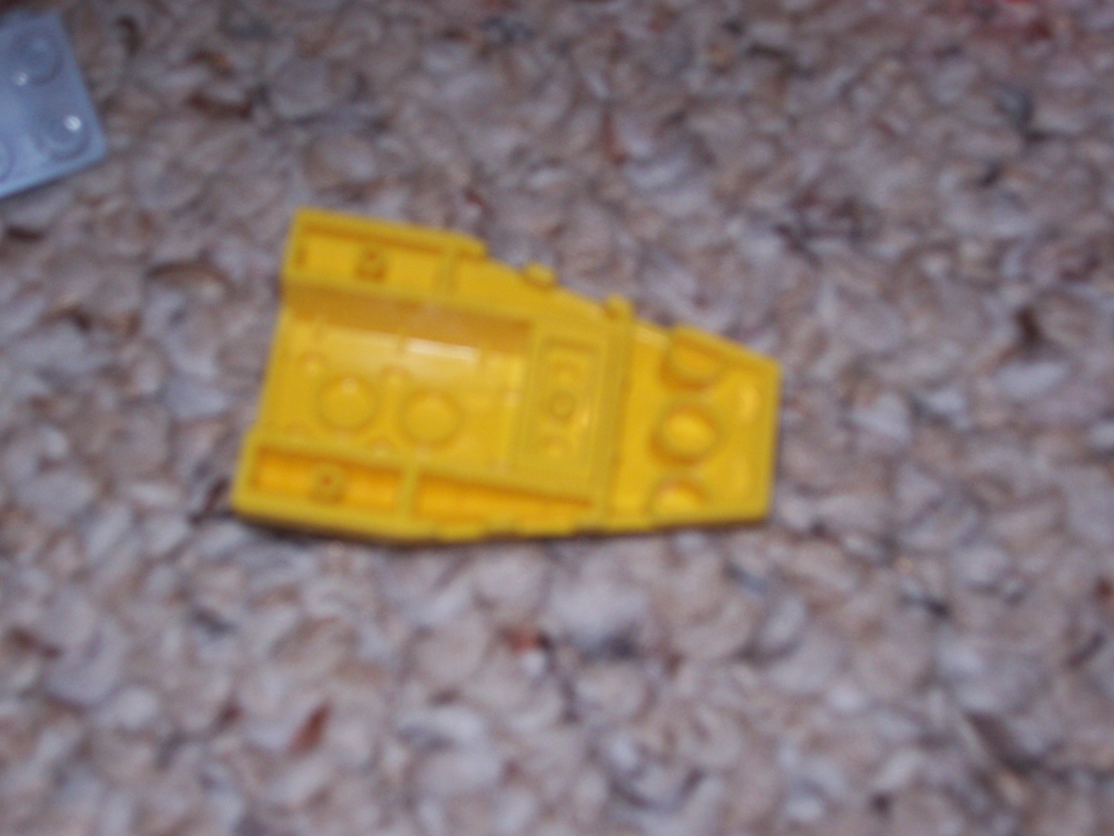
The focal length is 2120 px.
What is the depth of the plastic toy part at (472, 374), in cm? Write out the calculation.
Opposite edges: (269, 360), (775, 449)
Real span ≈ 4.9 cm
Span in pixels = √((775 − 269)² + (449 − 360)²) = 514 px
Depth = focal length × real span ÷ span in pixels = 2120 × 4.9 ÷ 514 = 20.2 cm
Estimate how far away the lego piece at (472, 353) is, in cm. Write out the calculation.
Opposite edges: (268, 360), (775, 449)
Real span ≈ 4.9 cm
Span in pixels = √((775 − 268)² + (449 − 360)²) = 515 px
Depth = focal length × real span ÷ span in pixels = 2120 × 4.9 ÷ 515 = 20.2 cm
